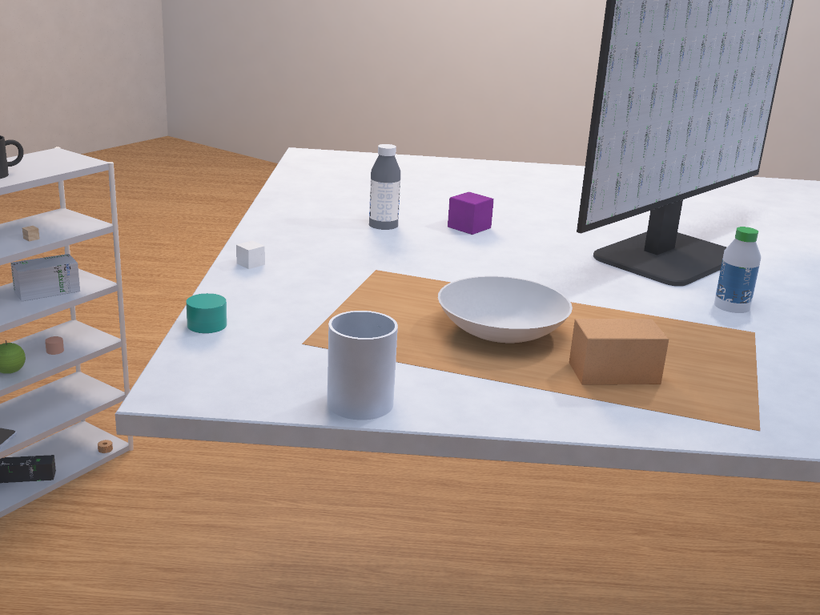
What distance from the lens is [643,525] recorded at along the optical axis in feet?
7.179

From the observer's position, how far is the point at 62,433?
2.387m

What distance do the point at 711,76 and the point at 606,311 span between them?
1.402 feet

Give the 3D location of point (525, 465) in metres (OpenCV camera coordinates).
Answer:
(0.290, 0.397, 2.394)

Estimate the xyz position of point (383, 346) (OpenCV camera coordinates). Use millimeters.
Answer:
(-28, 41, 1011)

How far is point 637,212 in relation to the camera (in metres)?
1.446

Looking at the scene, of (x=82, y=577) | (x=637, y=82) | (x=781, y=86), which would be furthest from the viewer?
(x=781, y=86)

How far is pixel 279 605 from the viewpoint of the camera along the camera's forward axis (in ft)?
6.165

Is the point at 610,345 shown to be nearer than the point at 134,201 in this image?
Yes

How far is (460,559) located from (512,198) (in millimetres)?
780

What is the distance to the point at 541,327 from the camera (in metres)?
1.187

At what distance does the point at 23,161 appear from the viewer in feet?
6.729

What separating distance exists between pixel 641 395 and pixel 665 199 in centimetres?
47.8

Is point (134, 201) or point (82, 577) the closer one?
point (82, 577)

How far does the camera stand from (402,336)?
4.056 feet

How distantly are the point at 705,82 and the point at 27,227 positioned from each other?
1.391 metres

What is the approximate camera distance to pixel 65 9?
4553 millimetres
